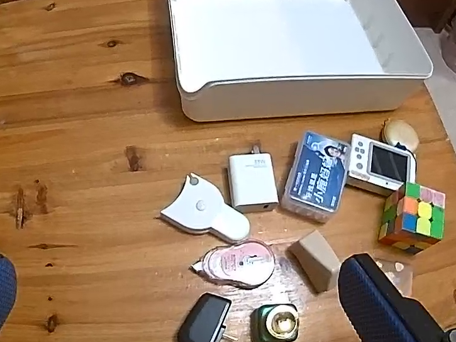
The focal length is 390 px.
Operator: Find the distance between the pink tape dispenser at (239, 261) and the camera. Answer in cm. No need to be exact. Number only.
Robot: 35
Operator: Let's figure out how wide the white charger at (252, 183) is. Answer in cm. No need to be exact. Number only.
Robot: 5
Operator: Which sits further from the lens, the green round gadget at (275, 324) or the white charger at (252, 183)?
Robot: white charger
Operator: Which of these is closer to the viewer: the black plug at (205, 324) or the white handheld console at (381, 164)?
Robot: black plug
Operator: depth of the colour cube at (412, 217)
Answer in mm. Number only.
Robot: 324
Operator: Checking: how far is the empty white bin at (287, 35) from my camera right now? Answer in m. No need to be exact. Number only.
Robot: 0.51
